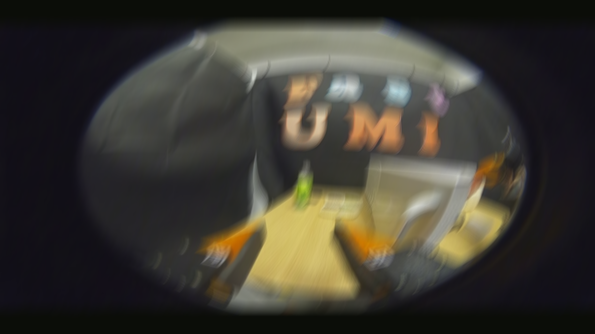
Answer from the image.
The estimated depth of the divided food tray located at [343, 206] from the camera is 63.5 centimetres.
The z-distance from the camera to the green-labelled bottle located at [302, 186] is 61.6 centimetres.
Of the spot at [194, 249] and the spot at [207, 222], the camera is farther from the spot at [207, 222].
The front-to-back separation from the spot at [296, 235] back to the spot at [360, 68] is 46.8 centimetres.
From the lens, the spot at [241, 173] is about 100.8 centimetres away.
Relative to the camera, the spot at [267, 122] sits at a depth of 110.6 centimetres.
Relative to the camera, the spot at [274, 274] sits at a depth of 21.7 centimetres.
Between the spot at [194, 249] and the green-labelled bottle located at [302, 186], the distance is 55.7 centimetres.
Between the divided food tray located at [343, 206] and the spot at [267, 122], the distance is 89.2 centimetres.
